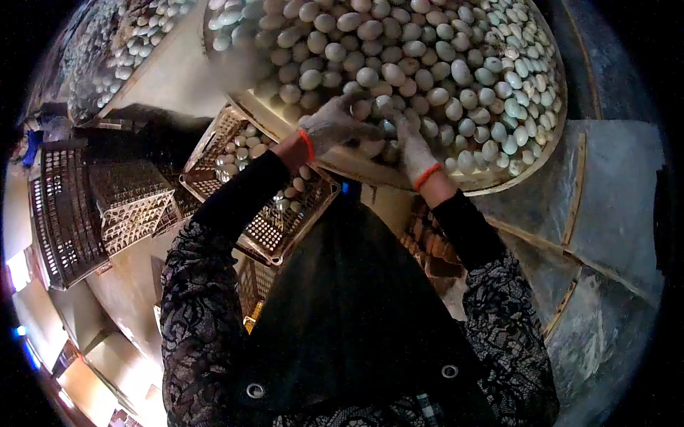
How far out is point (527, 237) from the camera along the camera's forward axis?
57.0cm

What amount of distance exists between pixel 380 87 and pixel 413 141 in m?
0.14

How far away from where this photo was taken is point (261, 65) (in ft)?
1.07

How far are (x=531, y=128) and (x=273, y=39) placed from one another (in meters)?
0.61

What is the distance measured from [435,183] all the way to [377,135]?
123mm

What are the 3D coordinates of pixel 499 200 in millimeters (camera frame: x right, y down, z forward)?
(596, -68, 642)

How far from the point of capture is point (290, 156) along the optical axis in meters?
0.28

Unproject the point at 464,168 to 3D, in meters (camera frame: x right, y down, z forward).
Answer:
(0.262, -0.106, 0.389)

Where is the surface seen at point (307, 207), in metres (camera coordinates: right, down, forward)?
(-0.108, -0.042, 0.779)

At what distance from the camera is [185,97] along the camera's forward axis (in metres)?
0.58

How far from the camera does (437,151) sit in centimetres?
40.8

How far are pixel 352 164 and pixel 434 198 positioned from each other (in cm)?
14.9

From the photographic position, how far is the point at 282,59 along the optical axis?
328mm

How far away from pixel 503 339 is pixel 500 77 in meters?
0.51

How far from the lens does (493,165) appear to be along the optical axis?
38.6 centimetres

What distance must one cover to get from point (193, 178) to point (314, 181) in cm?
42.4

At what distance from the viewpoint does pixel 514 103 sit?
0.31 meters

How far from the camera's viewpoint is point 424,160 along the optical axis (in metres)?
0.31
